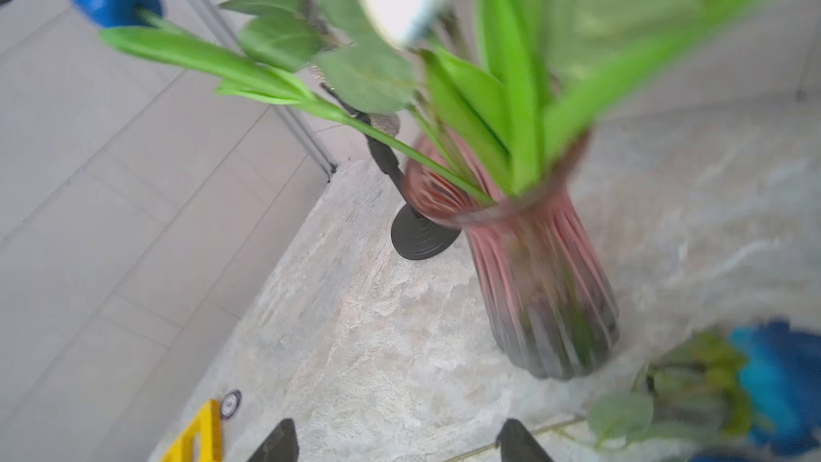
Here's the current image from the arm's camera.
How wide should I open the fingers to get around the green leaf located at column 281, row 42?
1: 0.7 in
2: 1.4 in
2
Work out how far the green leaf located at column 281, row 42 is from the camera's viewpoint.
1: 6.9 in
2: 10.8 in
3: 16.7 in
1
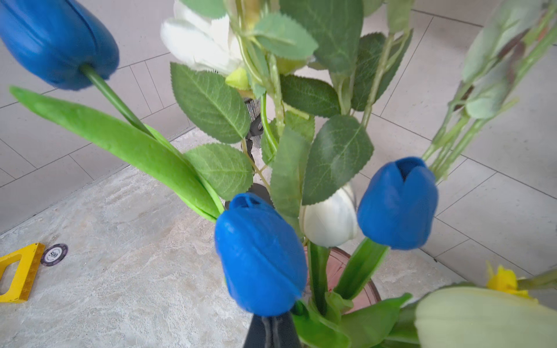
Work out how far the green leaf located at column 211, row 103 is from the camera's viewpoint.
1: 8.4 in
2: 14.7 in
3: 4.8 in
3
